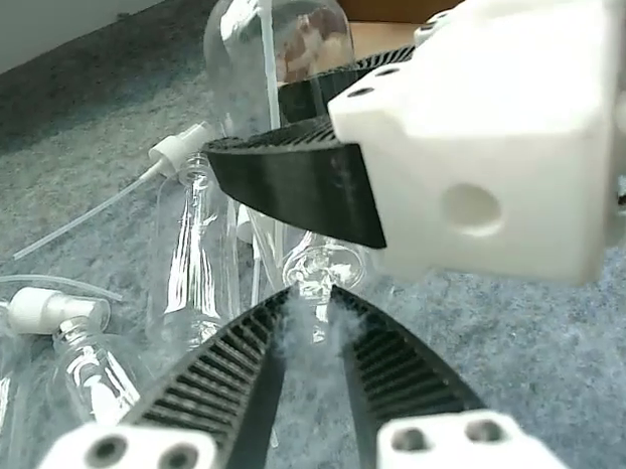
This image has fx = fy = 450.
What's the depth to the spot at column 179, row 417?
Around 0.09 metres.
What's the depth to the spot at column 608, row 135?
Around 0.06 metres.
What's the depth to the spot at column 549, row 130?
Around 0.06 metres.
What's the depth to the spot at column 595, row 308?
Around 0.22 metres.
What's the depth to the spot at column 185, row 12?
Around 0.43 metres.
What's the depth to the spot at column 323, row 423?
Around 0.20 metres.
